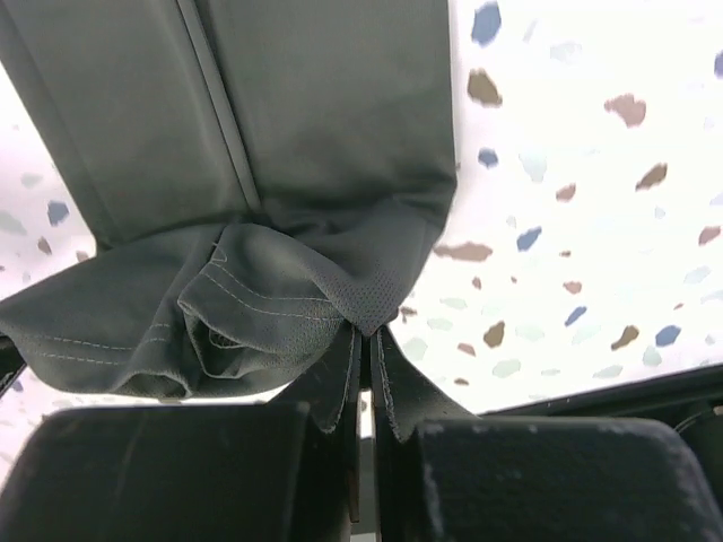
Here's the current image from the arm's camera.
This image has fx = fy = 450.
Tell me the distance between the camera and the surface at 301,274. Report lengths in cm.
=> 15.0 centimeters
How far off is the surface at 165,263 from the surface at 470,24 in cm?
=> 17.0 centimeters
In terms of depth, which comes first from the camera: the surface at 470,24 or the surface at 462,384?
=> the surface at 470,24
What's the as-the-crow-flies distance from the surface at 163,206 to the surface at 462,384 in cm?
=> 21.2 centimeters
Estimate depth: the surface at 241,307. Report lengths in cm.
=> 15.6 centimeters
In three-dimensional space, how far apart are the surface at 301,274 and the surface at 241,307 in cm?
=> 2.5 centimeters
